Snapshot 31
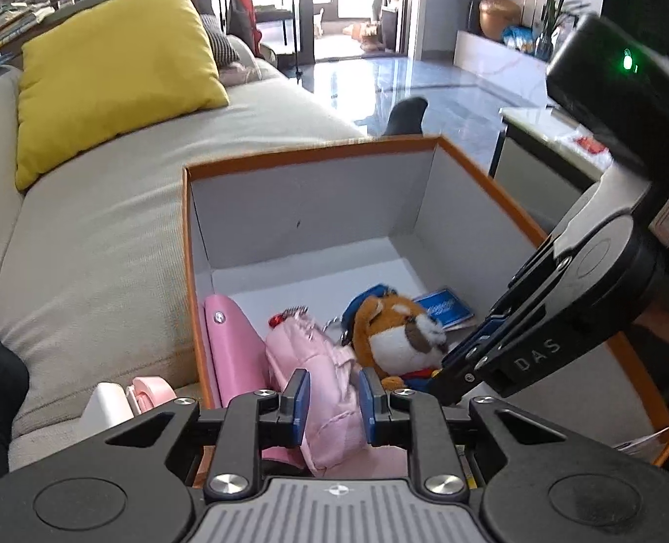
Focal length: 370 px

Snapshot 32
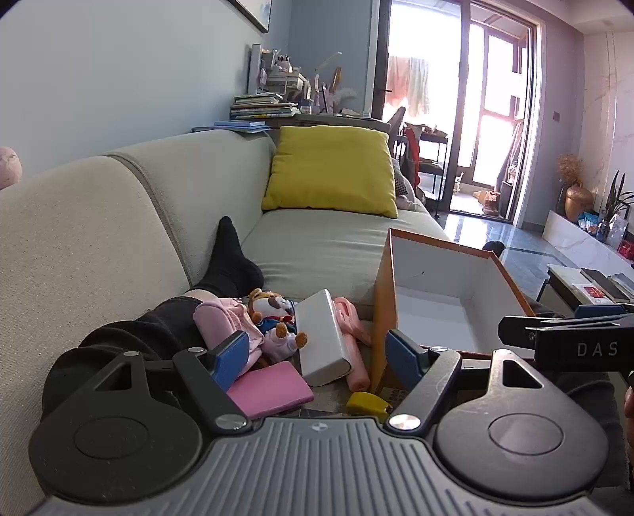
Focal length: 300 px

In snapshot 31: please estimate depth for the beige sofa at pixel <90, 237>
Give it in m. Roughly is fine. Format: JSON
{"result_m": 0.36}
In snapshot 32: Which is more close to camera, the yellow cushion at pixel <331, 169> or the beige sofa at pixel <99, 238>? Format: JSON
{"result": "beige sofa"}
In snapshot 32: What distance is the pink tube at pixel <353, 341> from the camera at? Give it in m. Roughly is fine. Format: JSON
{"result_m": 0.39}
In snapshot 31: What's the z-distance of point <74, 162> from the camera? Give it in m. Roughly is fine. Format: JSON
{"result_m": 0.51}
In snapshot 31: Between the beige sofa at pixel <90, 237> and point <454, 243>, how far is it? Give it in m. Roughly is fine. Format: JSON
{"result_m": 0.39}
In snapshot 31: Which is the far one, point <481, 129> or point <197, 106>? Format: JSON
{"result": "point <481, 129>"}
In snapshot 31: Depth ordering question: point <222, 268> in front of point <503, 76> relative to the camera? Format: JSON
{"result": true}
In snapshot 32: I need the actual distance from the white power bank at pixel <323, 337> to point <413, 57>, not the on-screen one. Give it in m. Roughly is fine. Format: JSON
{"result_m": 3.39}
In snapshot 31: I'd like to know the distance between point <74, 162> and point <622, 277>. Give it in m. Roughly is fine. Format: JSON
{"result_m": 0.71}
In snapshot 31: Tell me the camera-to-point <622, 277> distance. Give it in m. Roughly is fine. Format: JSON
{"result_m": 0.08}
